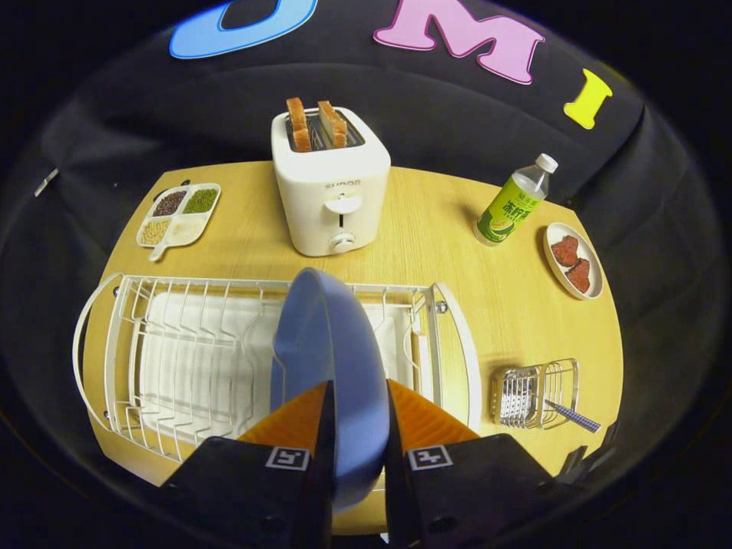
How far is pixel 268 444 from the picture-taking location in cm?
6.7

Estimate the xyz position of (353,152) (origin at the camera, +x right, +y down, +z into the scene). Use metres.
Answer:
(-0.012, -0.147, 0.235)

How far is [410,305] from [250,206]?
0.317 meters

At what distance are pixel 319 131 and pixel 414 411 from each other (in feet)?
1.113

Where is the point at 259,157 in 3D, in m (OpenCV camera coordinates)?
(-0.247, -0.318, 0.491)

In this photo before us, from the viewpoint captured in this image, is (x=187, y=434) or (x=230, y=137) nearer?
(x=187, y=434)

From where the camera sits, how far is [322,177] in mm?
224

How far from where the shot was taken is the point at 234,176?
1.372 feet

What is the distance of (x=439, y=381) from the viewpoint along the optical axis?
0.215 metres

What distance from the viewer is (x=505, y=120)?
0.397m

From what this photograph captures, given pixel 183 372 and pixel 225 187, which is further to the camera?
pixel 225 187

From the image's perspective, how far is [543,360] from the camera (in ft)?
0.963

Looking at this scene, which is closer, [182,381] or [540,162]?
[182,381]

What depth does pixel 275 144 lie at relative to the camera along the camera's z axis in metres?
0.243

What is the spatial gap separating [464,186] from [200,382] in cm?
60.7

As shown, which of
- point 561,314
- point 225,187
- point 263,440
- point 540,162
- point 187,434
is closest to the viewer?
point 263,440

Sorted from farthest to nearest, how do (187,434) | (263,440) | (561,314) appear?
(561,314) > (187,434) > (263,440)

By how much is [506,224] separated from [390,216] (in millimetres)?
191

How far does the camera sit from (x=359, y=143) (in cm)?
25.1

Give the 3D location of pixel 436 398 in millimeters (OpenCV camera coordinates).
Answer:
(71, 141, 215)

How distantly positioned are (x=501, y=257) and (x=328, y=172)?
0.326 m

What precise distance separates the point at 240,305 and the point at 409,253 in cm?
25.0

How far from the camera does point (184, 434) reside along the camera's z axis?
7.28 inches
